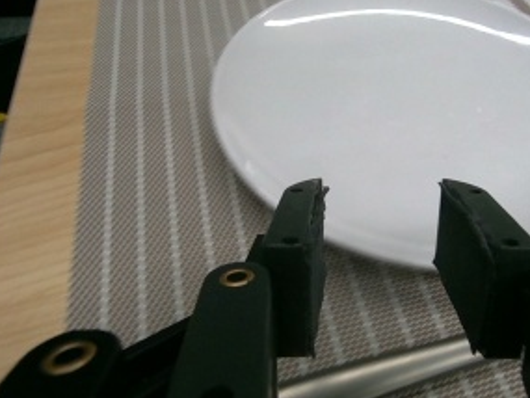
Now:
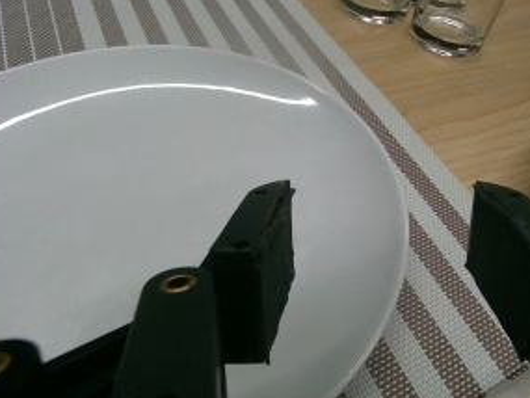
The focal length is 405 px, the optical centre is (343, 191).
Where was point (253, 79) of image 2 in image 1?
[475, 11]
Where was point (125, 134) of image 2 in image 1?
[378, 48]
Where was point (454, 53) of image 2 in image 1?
out of view
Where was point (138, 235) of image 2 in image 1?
[403, 117]
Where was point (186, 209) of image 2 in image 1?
[434, 104]
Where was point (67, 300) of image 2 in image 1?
[365, 151]
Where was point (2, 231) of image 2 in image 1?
[312, 103]
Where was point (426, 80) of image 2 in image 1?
out of view
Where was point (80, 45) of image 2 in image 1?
out of view
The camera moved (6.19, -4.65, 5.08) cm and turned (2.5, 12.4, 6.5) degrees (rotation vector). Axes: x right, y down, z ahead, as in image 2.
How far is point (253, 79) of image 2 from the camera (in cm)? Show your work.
Same point in image 1: (475, 11)
Lens distortion: small
Without the rotation = (475, 11) rotated by (-2.5, -12.4, -6.5) degrees = (363, 30)
Shift in x = 363 − 253 = 110 px
Pixels from centre = 363 − 343 = 20 px
Depth = (focal length × move right − pixels from centre × move ahead) / shift = (405 × 6.19 − 20 × 5.08) / 110 = (2506.95 − 101.6) / 110 = 2405.35 / 110 = 21.9 cm
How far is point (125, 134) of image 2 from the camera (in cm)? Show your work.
Same point in image 1: (378, 48)
Lens distortion: small
Without the rotation = (378, 48) rotated by (-2.5, -12.4, -6.5) degrees = (275, 68)
Shift in x = 275 − 125 = 150 px
Pixels from centre = 275 − 343 = -68 px
Depth = (focal length × move right − pixels from centre × move ahead) / shift = (405 × 6.19 − (-68) × 5.08) / 150 = (2506.95 − (-345.44)) / 150 = 2852.39 / 150 = 19.0 cm
